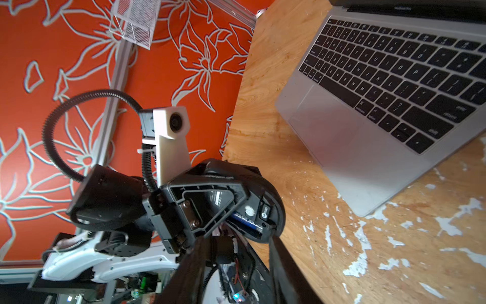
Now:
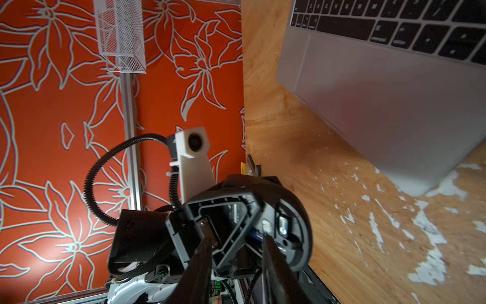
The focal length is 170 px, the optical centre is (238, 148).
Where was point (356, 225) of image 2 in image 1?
[314, 233]
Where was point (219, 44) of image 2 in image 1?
[226, 53]
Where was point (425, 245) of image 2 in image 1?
[358, 250]
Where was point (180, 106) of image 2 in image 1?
[173, 93]
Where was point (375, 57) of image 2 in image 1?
[355, 120]
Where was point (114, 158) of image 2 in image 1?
[83, 118]
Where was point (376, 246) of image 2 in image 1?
[325, 249]
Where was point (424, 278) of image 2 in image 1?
[352, 272]
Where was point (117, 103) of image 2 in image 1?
[107, 66]
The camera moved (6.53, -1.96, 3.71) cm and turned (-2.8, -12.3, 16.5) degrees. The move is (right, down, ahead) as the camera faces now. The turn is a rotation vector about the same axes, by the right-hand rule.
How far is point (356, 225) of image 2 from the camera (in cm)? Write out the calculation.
Match in image 1: (314, 233)
Lens distortion: small, but non-square pixels can throw off triangulation
Estimated depth ≈ 20.6 cm
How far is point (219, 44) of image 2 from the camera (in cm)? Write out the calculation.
Match in image 1: (226, 53)
Lens distortion: small, but non-square pixels can throw off triangulation
Estimated depth ≈ 68.2 cm
